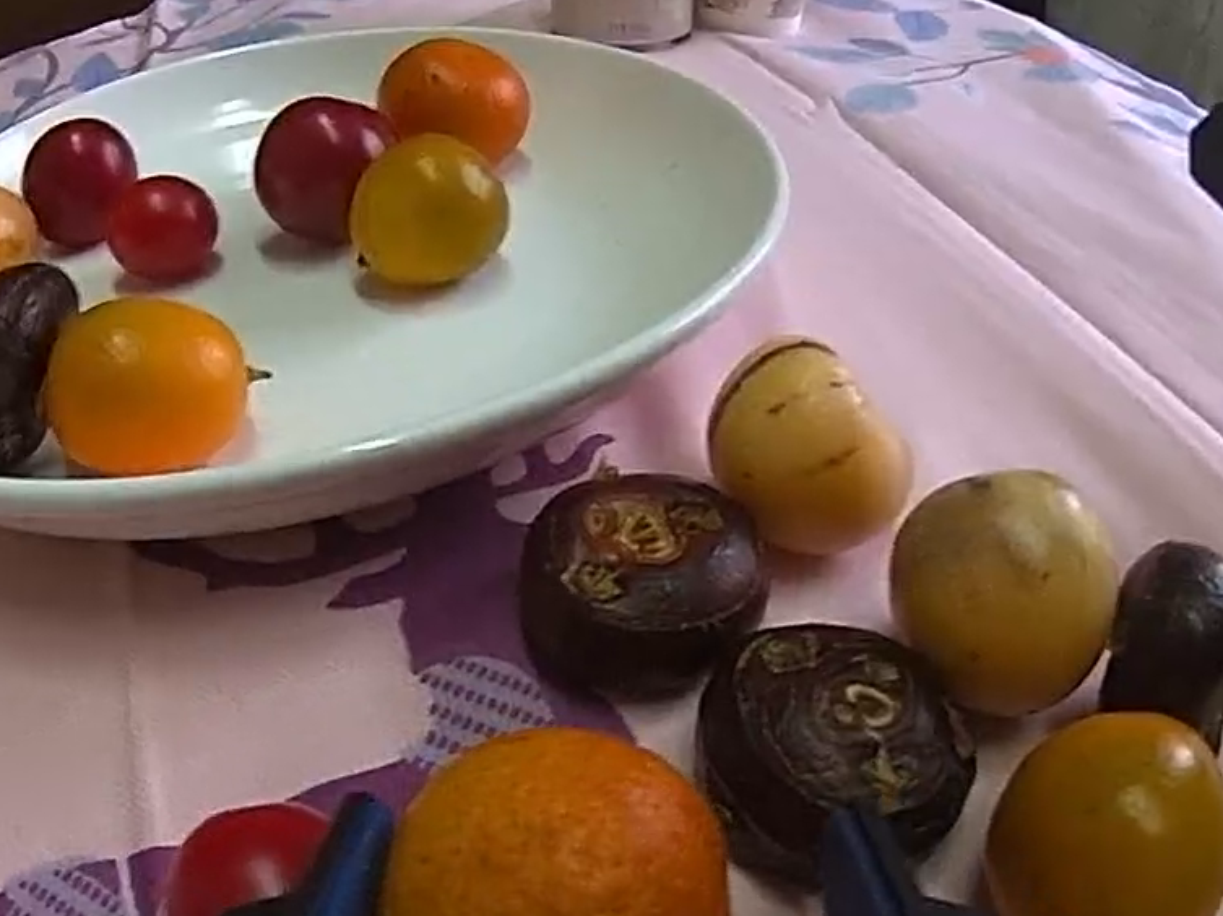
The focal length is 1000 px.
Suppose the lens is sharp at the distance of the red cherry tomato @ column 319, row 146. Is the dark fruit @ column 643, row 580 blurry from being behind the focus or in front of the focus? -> In front of the focus
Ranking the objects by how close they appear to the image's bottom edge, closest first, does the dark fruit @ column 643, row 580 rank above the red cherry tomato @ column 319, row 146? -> Yes
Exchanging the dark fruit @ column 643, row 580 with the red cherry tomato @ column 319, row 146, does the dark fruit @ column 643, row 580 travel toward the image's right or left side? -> Left
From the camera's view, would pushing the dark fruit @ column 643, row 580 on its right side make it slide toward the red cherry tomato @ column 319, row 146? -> Yes
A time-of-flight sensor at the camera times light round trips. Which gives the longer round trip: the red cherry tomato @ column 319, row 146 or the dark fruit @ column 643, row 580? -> The red cherry tomato
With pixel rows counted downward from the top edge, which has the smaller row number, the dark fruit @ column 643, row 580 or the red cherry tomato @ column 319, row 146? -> The red cherry tomato
